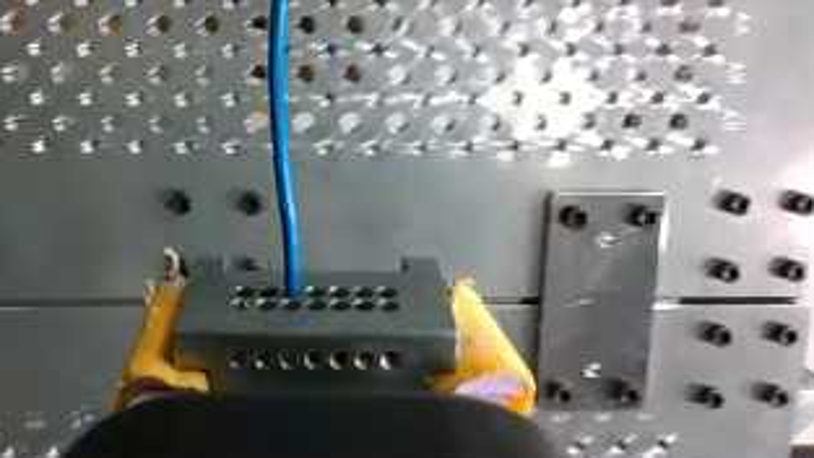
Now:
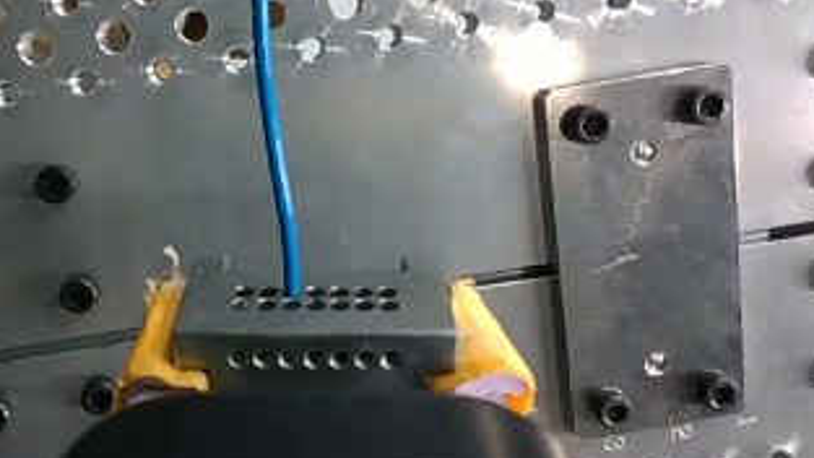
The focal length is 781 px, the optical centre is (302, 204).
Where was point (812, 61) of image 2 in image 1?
[717, 199]
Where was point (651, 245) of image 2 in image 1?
[602, 296]
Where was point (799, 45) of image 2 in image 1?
[710, 189]
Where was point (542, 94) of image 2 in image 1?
[550, 195]
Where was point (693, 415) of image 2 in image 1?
[611, 405]
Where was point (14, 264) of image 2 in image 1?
[212, 245]
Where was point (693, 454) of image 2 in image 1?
[607, 432]
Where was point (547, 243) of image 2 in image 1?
[538, 284]
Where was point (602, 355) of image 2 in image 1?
[560, 359]
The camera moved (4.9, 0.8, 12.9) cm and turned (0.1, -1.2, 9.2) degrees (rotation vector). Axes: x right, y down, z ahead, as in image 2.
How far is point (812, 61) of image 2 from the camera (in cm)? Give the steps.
In image 1: (717, 199)
Lens distortion: small
With the camera's turn undone = (717, 199) rotated by (-0.1, 1.2, -9.2) degrees = (732, 132)
Parallax in x = 732 − 812 = -80 px
Pixels from centre = 732 − 302 = 430 px
Depth = (focal length × move right − pixels from centre × move ahead) ÷ parallax = (781 × 4.9 − 430 × 12.9) ÷ (-80) = (3826.9 − 5547) ÷ (-80) = -1720.1 ÷ (-80) = 21.5 cm
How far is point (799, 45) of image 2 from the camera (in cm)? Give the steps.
In image 1: (710, 189)
Lens distortion: small
With the camera's turn undone = (710, 189) rotated by (-0.1, 1.2, -9.2) degrees = (723, 123)
Parallax in y = 123 − 45 = 78 px
Pixels from centre = 123 − 204 = -81 px
Depth = (focal length × move down − pixels from centre × move ahead) ÷ parallax = (781 × 0.8 − (-81) × 12.9) ÷ 78 = (624.8 − (-1044.9)) ÷ 78 = 1669.7 ÷ 78 = 21.4 cm
